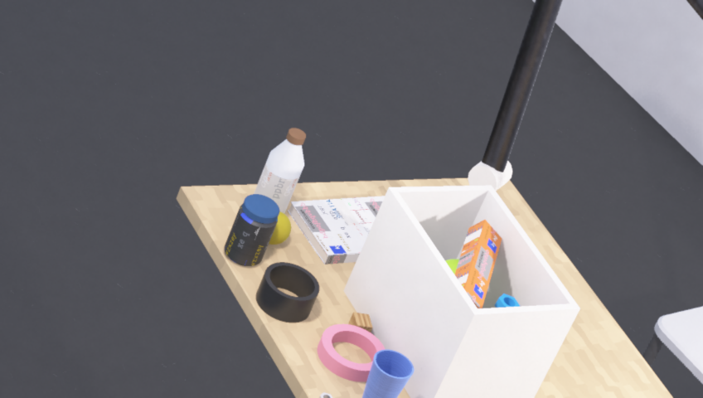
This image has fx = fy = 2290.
**Question:** Estimate the distance between the camera and the bottle at 283,169. Use a full sentence.
**Answer:** The bottle at 283,169 lies at roughly 12.3ft from the camera.

**Question:** How far from the camera would you say the box at 477,261 is? Use a full sentence.
**Answer:** The estimated depth of the box at 477,261 from the camera is 11.8ft.

**Question:** Tell me the distance between the camera and the point at 245,171. Use a full sentence.
**Answer:** The distance from the camera to the point at 245,171 comes out to 18.4ft.

